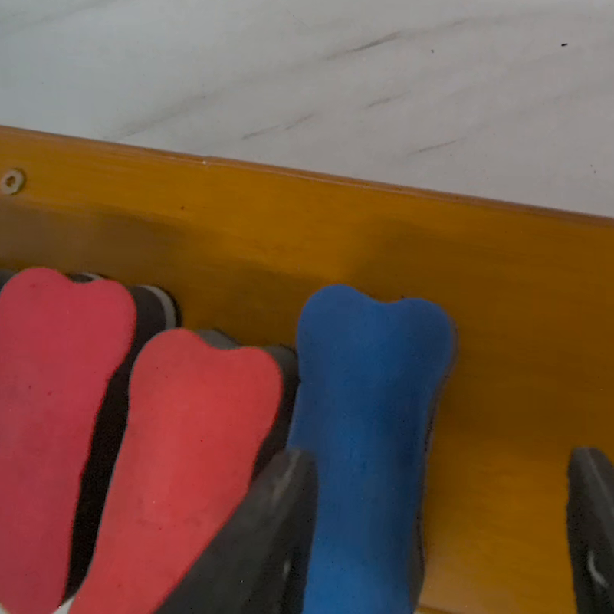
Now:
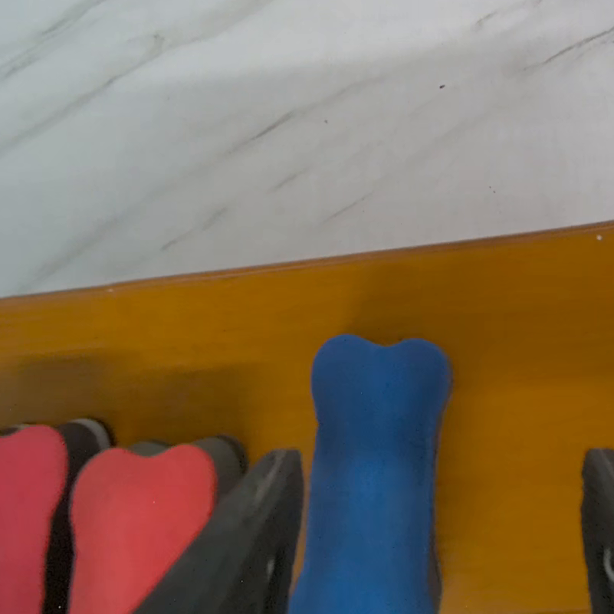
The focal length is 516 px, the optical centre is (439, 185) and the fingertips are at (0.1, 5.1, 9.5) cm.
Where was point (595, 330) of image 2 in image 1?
out of view
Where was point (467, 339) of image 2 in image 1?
[572, 323]
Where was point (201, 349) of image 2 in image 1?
[284, 251]
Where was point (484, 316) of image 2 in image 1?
[599, 305]
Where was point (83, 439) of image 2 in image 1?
[153, 309]
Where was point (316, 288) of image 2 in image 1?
[416, 221]
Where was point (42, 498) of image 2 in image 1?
[104, 358]
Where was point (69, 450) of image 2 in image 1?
[138, 316]
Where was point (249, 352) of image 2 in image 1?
[331, 268]
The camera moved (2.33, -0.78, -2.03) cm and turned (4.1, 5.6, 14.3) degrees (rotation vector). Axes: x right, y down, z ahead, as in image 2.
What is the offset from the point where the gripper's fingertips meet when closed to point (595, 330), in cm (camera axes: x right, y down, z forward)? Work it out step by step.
Match in image 1: out of view, so can't triangulate
Depth ≈ 15.4 cm
Right of the camera ≈ 4.6 cm
Down from the camera ≈ 4.1 cm
Offset = (right, down, depth) - fingertips = (4.6, 4.1, 15.4) - (0.1, 5.1, 9.5) = (4.5, -1.0, 5.9) cm
Would closing now pinch that exact spot? no
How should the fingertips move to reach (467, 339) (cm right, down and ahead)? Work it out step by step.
Match in image 1: (572, 323)
Lens distortion: small
Corrected for the turn = (572, 323) rotated by (-4.1, -5.6, -14.3) degrees = (556, 328)
Disparity in x = 556 - 467 = 89 px
Pixels from centre = 556 - 439 = 117 px
Depth = (focal length * move right - pixels from centre * move ahead) / disparity = (516 * 2.33 - 117 * (-2.03)) / 89 = (1202.28 - (-237.51)) / 89 = 1439.79 / 89 = 16.2 cm
Right of the camera ≈ 0.9 cm
Down from the camera ≈ 4.5 cm
Offset = (right, down, depth) - fingertips = (0.9, 4.5, 16.2) - (0.1, 5.1, 9.5) = (0.8, -0.6, 6.7) cm
Would closing now pinch that exact spot? no
